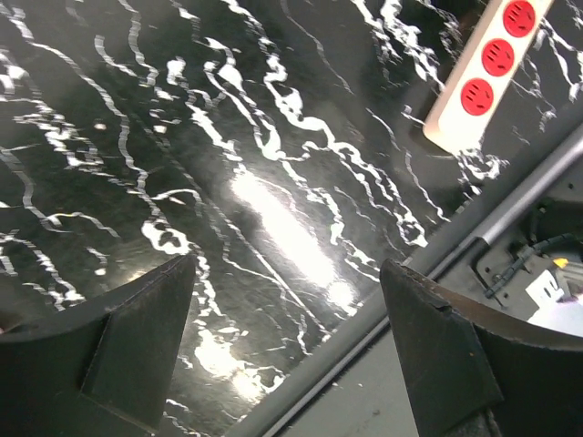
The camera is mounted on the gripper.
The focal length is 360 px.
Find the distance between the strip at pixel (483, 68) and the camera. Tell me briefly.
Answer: Roughly 33.4 cm.
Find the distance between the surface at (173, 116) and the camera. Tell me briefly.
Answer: Roughly 31.3 cm.
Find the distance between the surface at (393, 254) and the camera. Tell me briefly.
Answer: Roughly 37.0 cm.
